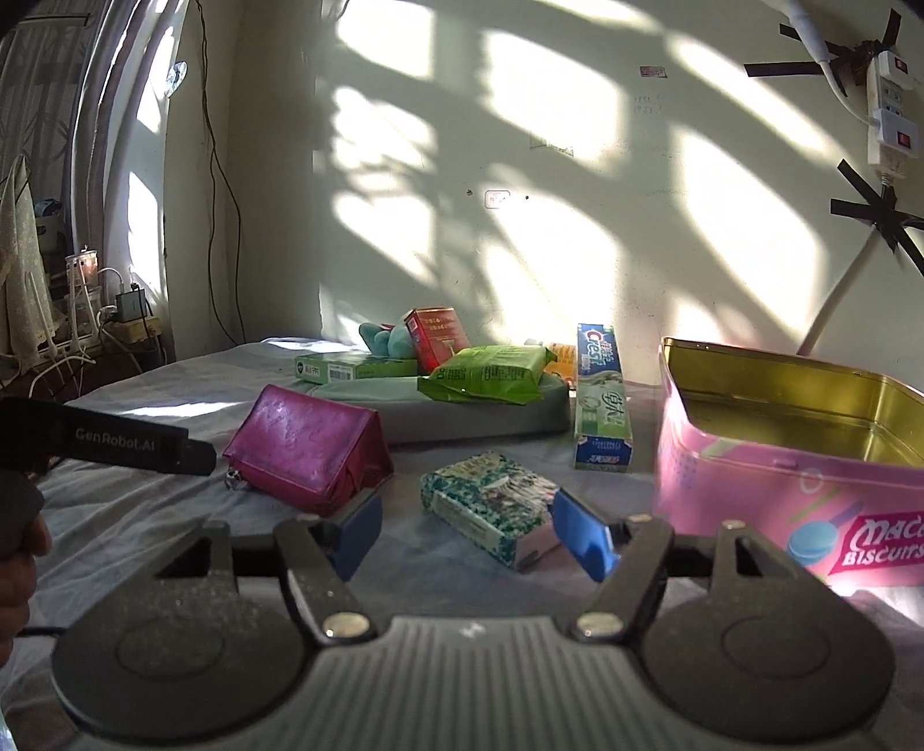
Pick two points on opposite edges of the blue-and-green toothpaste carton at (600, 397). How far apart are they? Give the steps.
True size ≈ 3.9 cm
Edge pixels: (575, 397), (626, 398)
Size in pixels = √((626 - 575)² + (398 - 397)²) = 51 px
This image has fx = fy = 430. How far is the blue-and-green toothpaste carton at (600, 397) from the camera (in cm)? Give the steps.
Distance from the camera = focal length × true size / size in pixels = 430 × 3.9 / 51 = 32.9 cm
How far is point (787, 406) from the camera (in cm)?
39.6
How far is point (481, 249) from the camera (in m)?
0.54
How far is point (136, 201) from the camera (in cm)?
61.9
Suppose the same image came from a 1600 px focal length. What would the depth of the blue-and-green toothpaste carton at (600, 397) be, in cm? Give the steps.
Distance from the camera = focal length × true size / size in pixels = 1600 × 3.9 / 51 = 122.4 cm
